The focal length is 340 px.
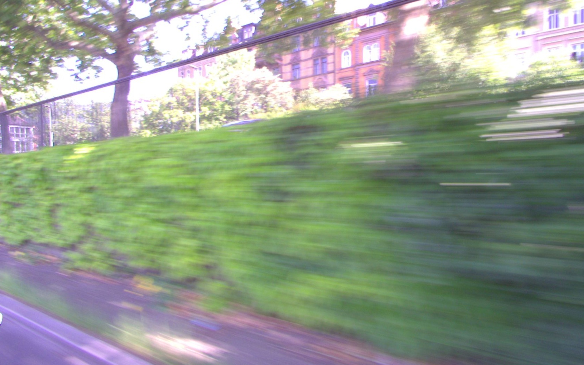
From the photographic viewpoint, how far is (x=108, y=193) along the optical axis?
4.90m

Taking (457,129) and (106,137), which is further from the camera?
(106,137)

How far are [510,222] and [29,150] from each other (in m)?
8.37

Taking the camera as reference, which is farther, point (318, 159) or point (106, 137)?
point (106, 137)

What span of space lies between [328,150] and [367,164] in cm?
58

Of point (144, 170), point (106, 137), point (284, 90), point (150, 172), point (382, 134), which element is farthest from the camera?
point (106, 137)

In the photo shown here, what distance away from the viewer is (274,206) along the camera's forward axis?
126 inches

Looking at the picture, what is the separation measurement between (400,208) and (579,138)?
105cm

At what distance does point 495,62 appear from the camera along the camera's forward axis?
7.40ft

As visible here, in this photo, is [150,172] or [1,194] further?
[1,194]

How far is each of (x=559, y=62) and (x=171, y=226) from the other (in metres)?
3.99

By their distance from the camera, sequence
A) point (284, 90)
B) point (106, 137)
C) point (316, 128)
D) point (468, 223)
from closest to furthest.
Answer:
point (468, 223) → point (316, 128) → point (284, 90) → point (106, 137)

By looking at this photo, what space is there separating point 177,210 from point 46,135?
4475 mm

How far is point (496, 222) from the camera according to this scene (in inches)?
79.5

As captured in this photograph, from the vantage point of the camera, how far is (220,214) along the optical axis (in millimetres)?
3589

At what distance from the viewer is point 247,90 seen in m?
3.80

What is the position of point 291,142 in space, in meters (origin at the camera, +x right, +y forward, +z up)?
(0.00, 3.20, 0.36)

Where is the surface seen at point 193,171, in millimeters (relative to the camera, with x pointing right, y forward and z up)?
(-1091, 3862, 120)

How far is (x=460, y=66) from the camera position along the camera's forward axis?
2.27 metres

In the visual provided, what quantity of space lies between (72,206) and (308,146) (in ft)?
14.3

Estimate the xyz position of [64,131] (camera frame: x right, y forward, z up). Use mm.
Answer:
(-4100, 6335, 892)

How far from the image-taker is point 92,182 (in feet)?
17.0

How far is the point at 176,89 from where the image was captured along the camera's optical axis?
14.5ft
